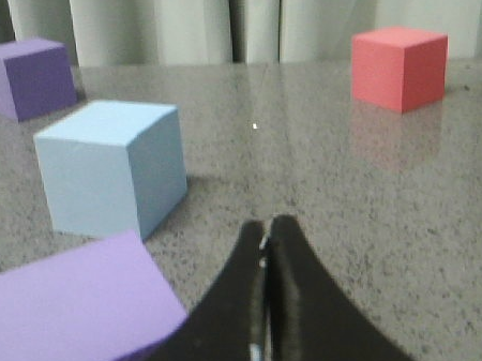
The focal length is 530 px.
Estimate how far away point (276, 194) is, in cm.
34.5
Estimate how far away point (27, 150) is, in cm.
42.8
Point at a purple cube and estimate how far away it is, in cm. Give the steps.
Location: (27, 73)
Opposite edges: (19, 42), (37, 115)
Apparent size = sqrt((37 - 19)^2 + (115 - 42)^2) = 75 px
Physical size ≈ 7.3 cm
Depth = focal length * physical size / apparent size = 530 * 7.3 / 75 = 51.6 cm
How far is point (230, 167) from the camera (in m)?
0.384
